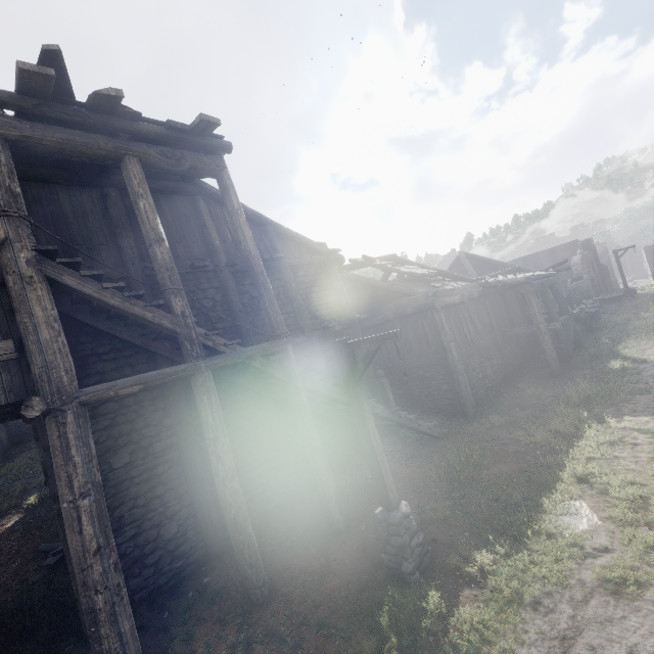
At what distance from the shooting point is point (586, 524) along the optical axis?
20.6 feet

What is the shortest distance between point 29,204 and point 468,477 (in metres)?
13.1

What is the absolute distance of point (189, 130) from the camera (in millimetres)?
7723

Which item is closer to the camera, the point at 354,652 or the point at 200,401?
the point at 354,652

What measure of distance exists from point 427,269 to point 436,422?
9.27 m

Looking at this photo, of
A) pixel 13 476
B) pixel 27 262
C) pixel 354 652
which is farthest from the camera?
pixel 13 476

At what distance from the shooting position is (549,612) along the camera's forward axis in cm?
482

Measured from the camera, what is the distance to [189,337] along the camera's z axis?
22.8 ft

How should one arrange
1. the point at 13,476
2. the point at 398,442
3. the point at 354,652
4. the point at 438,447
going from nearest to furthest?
the point at 354,652 < the point at 438,447 < the point at 398,442 < the point at 13,476

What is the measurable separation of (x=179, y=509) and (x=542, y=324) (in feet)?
54.3

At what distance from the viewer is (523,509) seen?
23.5 feet

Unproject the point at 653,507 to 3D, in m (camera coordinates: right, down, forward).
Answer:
(6.24, 3.45, 6.25)

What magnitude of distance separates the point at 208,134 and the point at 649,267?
186ft

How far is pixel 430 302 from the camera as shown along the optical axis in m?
14.2

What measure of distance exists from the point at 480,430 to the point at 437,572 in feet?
21.7

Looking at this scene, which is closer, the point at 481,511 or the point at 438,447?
the point at 481,511

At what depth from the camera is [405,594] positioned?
5605mm

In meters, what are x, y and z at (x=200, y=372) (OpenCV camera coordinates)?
(-2.67, 0.96, 6.93)

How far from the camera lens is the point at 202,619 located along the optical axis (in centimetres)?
647

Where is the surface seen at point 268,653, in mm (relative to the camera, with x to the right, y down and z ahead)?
(-997, 5542, 5551)

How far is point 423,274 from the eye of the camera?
1645cm

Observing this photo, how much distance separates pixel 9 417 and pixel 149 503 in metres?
4.21

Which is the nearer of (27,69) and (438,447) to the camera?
(27,69)
